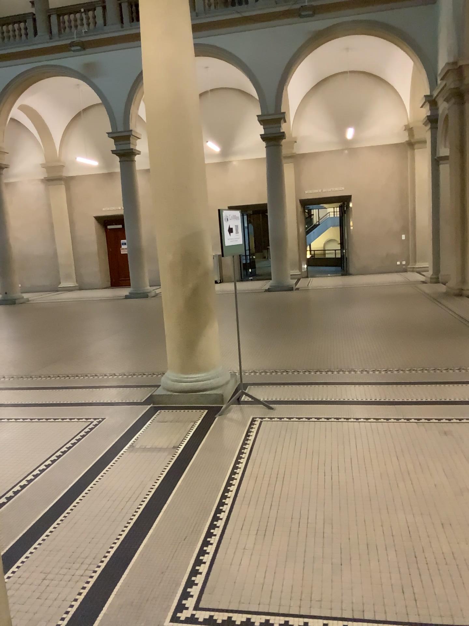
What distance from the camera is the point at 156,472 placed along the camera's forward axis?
11.7ft

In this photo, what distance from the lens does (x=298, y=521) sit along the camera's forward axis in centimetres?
283

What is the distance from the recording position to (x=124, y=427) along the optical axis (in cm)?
441

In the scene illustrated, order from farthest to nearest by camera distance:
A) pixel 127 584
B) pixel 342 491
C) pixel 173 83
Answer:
pixel 173 83
pixel 342 491
pixel 127 584

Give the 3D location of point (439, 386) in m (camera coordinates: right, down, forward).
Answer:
(1.91, 0.74, 4.81)

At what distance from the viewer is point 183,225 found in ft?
15.9

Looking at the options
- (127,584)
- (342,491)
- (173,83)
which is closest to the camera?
(127,584)

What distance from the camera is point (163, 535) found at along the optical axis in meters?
2.79

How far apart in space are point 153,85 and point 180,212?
1204 millimetres

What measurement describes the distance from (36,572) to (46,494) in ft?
2.58

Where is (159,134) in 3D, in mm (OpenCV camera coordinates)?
(-690, -1584, 4789)

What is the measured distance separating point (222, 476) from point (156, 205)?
264cm

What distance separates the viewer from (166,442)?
4047mm

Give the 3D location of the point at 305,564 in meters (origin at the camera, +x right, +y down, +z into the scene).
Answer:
(0.34, 1.23, 2.46)

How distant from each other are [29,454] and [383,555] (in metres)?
2.73

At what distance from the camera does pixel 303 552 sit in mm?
2551

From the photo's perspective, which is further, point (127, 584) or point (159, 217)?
point (159, 217)

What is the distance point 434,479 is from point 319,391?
73.0 inches

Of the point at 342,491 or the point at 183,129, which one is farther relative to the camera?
the point at 183,129

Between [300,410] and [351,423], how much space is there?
1.68 feet

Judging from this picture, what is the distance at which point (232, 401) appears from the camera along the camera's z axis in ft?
16.1

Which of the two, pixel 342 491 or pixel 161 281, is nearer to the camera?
pixel 342 491

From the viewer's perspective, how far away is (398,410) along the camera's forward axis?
14.2ft
